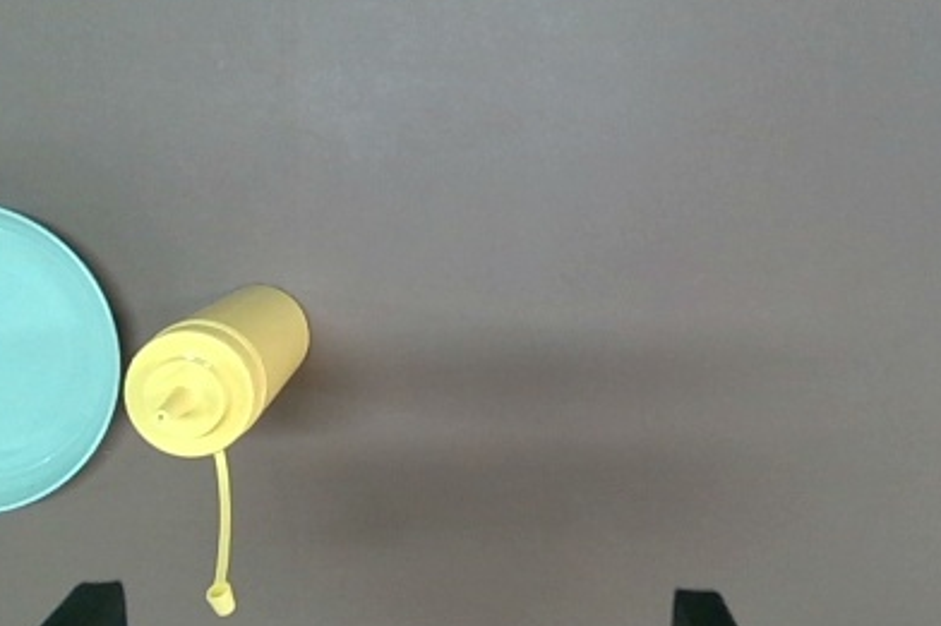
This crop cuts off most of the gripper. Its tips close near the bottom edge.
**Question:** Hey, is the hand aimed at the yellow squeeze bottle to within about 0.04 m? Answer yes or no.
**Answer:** No.

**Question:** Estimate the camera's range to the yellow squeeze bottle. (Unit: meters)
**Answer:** 0.423

